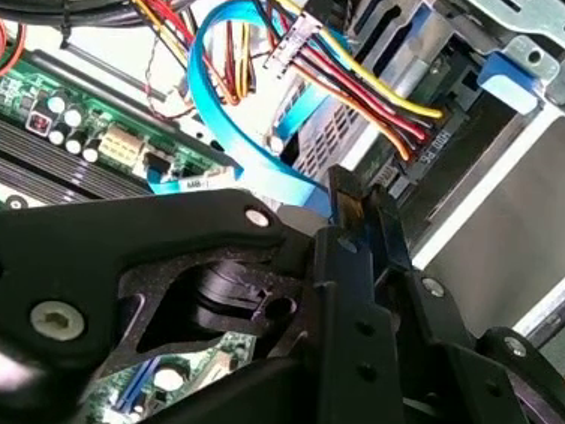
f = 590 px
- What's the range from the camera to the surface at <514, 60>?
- 15.9 centimetres
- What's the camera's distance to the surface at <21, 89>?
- 30.8 centimetres
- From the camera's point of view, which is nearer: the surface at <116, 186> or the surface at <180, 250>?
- the surface at <180, 250>
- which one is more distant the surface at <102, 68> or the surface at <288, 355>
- the surface at <102, 68>
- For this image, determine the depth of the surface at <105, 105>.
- 31.5 centimetres
